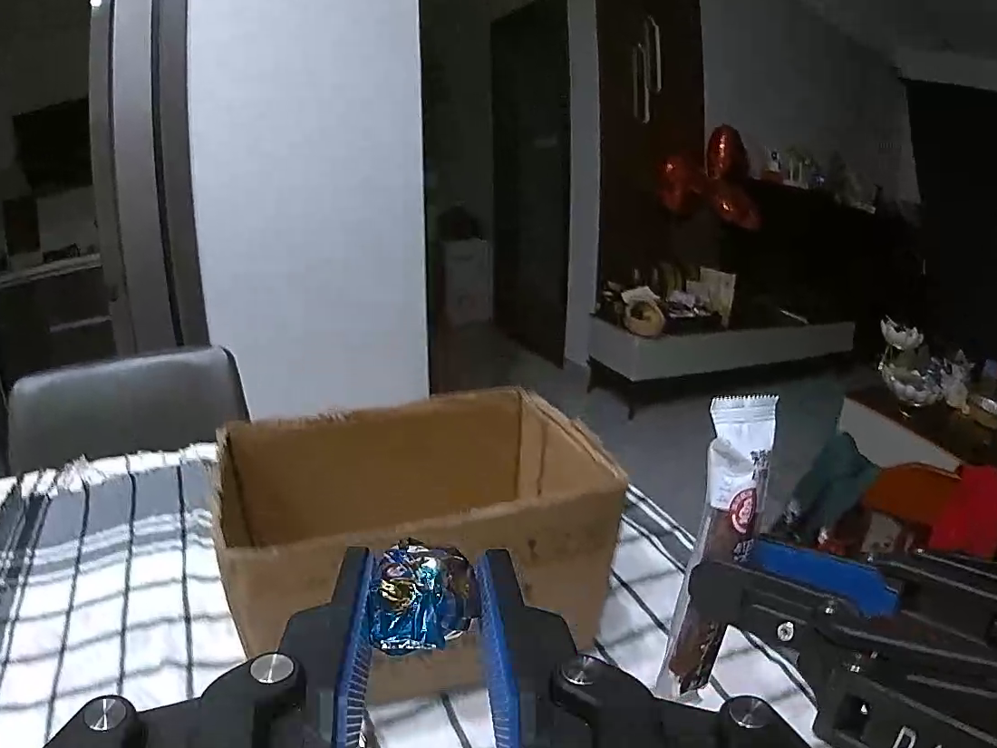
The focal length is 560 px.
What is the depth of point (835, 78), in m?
2.367
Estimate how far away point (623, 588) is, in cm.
43.1
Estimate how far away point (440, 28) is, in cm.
295.5
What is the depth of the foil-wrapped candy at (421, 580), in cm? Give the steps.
Real size ≈ 2.4 cm
Endpoints: (421, 542), (421, 650)
Size in the image = 650 − 542 = 108 px
Distance = focal length × real size ÷ size in the image = 560 × 2.4 ÷ 108 = 12.4 cm
